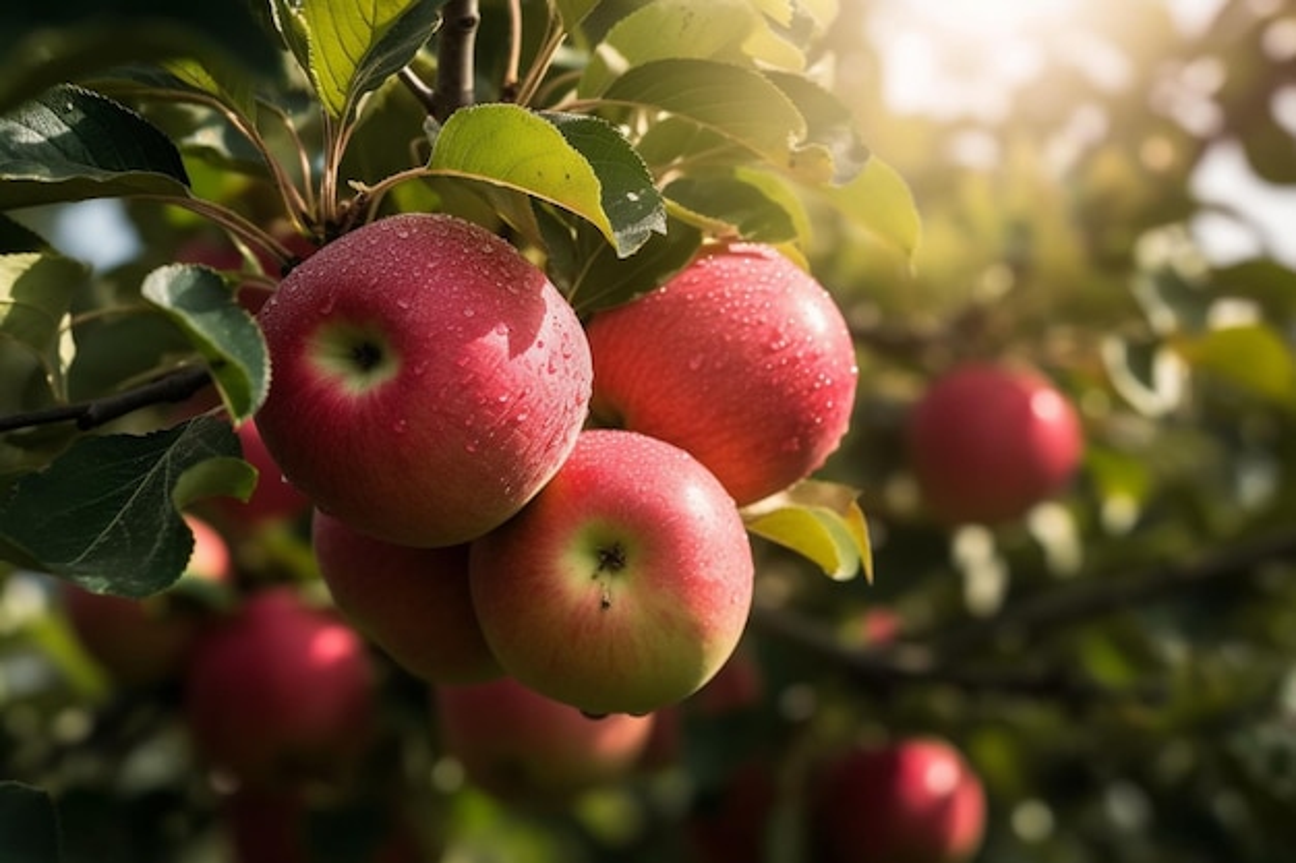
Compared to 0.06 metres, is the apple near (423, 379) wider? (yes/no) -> yes
